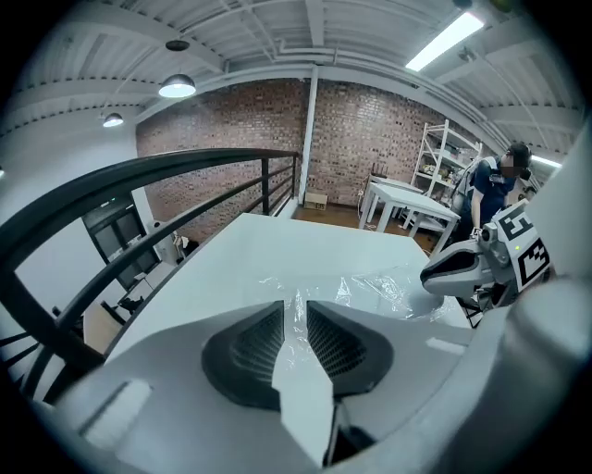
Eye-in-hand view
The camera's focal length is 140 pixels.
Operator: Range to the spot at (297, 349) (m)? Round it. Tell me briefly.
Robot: The z-distance from the camera to the spot at (297, 349) is 0.15 m.
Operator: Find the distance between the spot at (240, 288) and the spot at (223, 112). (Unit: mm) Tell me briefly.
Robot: The Euclidean distance from the spot at (240, 288) to the spot at (223, 112) measures 3475 mm.
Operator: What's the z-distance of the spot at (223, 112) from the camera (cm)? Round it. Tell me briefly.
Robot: The distance between the lens and the spot at (223, 112) is 212 cm.
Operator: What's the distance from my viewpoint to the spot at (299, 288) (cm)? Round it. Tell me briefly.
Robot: The z-distance from the camera to the spot at (299, 288) is 24 cm.
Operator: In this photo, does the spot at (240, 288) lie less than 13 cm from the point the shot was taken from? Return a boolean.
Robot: false
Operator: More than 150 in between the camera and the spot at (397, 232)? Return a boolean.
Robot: false
